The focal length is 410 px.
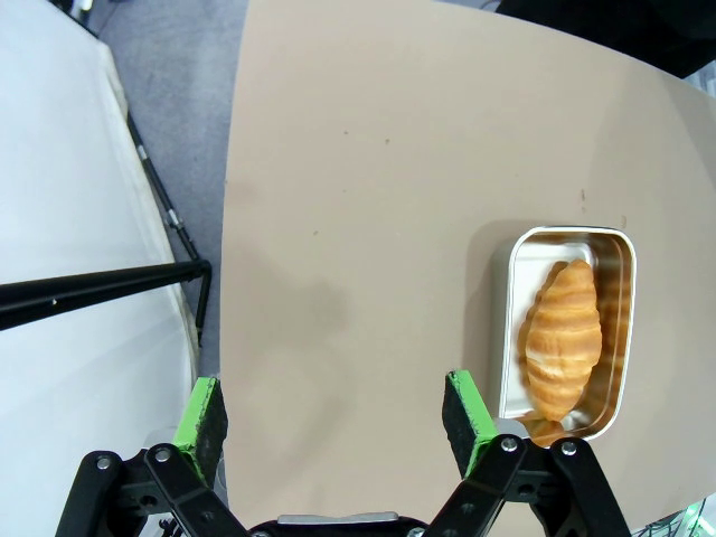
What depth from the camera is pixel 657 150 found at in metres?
0.337

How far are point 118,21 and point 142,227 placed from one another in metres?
0.776

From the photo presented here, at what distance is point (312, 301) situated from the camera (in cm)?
32.8

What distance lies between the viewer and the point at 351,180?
0.321 m

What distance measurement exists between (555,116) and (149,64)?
124.7 centimetres

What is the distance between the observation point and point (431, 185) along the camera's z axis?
0.326 m

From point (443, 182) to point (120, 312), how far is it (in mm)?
777

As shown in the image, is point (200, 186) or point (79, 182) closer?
point (79, 182)

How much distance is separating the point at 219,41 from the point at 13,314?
1.070 metres

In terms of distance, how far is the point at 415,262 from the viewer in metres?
0.331

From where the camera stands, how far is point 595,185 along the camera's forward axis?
336mm

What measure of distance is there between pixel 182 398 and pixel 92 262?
1.421 ft

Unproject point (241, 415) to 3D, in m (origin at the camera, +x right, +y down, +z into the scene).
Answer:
(-0.103, 0.125, 0.334)

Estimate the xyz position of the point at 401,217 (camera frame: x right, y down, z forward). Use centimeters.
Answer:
(3.5, -4.6, 32.6)

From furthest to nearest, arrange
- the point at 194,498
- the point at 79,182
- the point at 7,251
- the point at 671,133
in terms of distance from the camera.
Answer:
the point at 79,182 > the point at 7,251 > the point at 671,133 > the point at 194,498

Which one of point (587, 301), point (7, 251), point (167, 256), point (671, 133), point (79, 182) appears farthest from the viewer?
point (167, 256)

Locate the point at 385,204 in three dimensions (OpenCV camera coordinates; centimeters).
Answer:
(2.2, -5.7, 32.4)

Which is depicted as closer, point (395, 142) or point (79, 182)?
point (395, 142)

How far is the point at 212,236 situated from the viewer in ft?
3.732

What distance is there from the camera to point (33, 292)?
35.3cm

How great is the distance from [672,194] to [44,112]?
3.800 ft

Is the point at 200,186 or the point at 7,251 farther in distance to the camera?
the point at 200,186

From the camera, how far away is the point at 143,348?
0.857 meters
